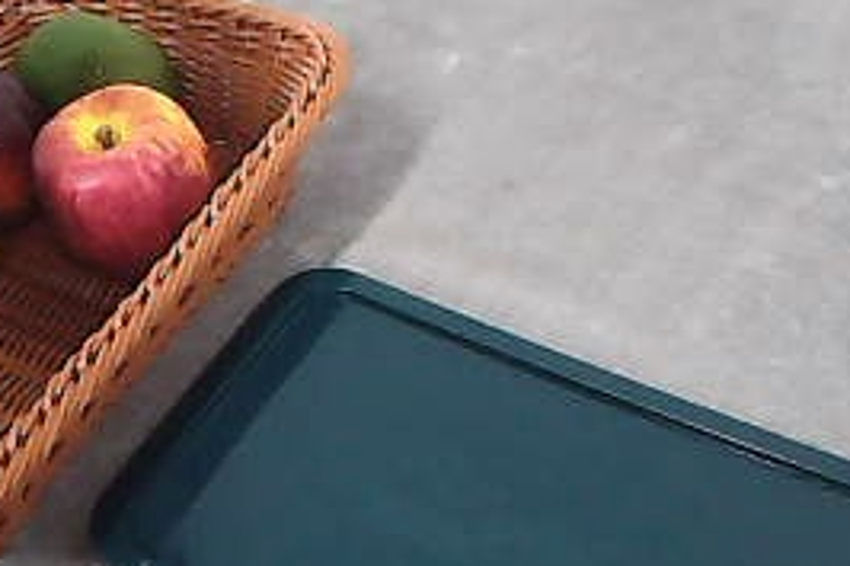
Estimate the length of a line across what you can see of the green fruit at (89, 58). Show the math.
Physical size ≈ 6.5 cm
Edge pixels: (13, 68), (162, 49)
Size in the image = √((162 − 13)² + (68 − 49)²) = 150 px
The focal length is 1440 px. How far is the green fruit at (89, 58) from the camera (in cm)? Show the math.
Depth = focal length × physical size / size in the image = 1440 × 6.5 / 150 = 62.4 cm
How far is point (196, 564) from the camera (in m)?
0.516
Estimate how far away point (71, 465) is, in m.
0.555
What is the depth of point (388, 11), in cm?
69.8
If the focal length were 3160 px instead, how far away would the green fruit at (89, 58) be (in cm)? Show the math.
Depth = focal length × physical size / size in the image = 3160 × 6.5 / 150 = 136.9 cm
